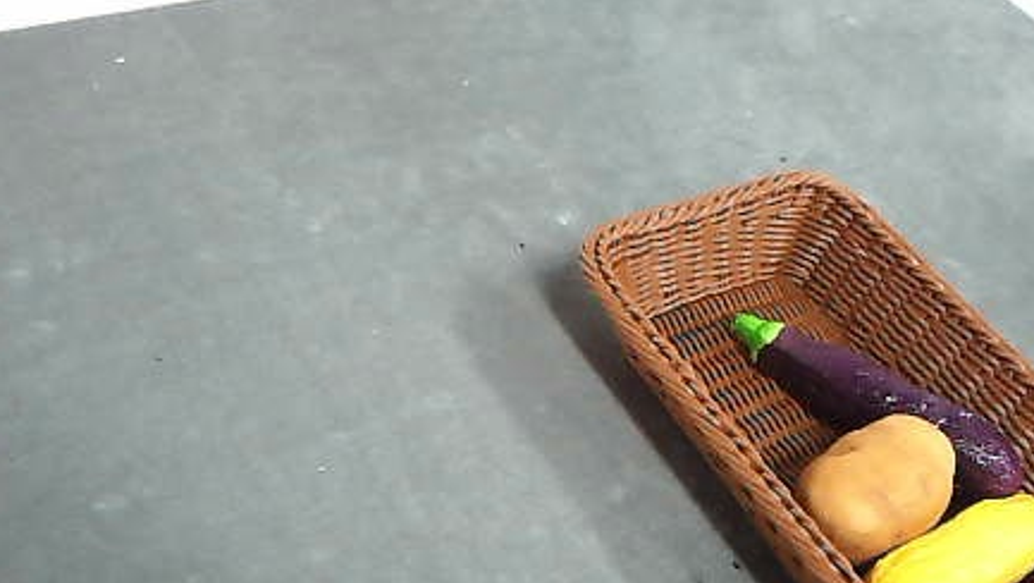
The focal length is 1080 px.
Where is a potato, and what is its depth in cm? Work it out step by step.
Position in the image: (875, 493)
Endpoints: (815, 518), (952, 450)
Span in the image = √((952 − 815)² + (518 − 450)²) = 153 px
Physical span ≈ 7.5 cm
Depth = focal length × physical span ÷ span in the image = 1080 × 7.5 ÷ 153 = 52.9 cm
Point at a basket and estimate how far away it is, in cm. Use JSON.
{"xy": [784, 244], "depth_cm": 66.0}
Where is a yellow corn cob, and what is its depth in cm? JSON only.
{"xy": [980, 553], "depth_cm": 49.4}
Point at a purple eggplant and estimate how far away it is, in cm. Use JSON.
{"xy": [848, 388], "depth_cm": 57.0}
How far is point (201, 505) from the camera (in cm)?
50.5
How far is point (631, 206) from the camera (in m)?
0.701
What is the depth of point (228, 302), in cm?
58.5
